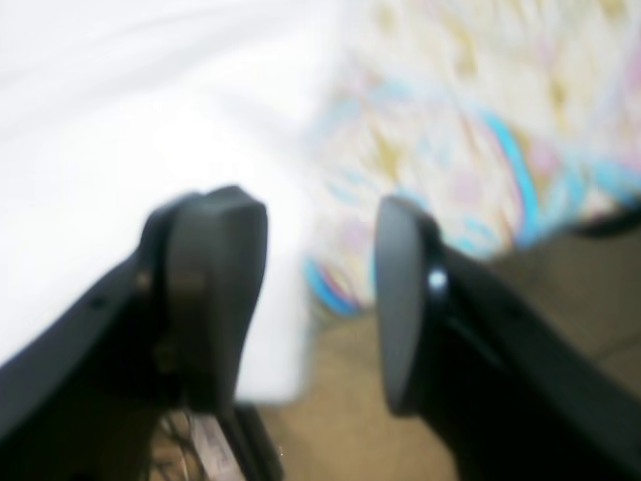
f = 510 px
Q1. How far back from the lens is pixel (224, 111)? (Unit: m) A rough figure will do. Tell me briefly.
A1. From the viewpoint of this photo, pixel (224, 111) is 0.19 meters away.

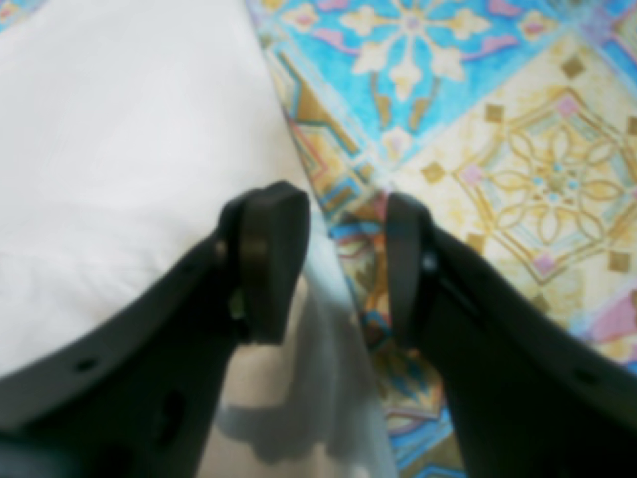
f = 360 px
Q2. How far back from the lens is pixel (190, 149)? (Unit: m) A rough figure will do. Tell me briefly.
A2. From the viewpoint of this photo, pixel (190, 149) is 0.16 meters away.

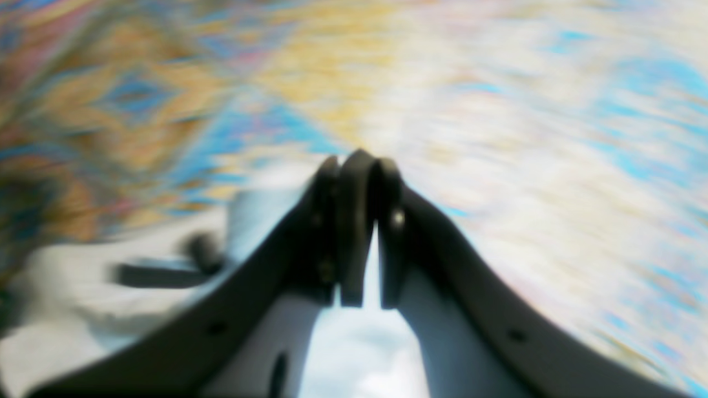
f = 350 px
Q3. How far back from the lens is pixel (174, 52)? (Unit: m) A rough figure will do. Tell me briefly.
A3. From the viewpoint of this photo, pixel (174, 52) is 0.21 meters away.

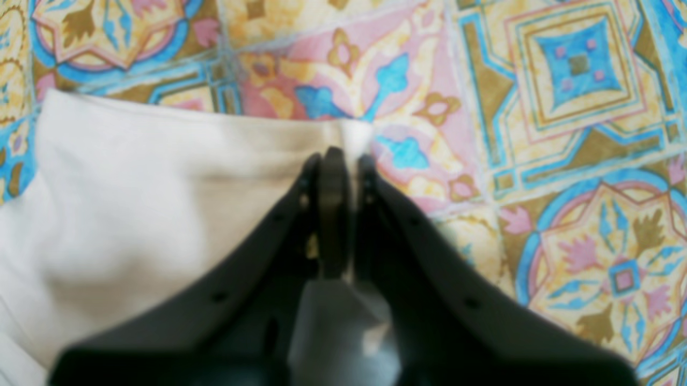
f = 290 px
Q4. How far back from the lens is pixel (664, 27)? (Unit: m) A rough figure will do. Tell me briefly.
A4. From the viewpoint of this photo, pixel (664, 27) is 0.11 meters away.

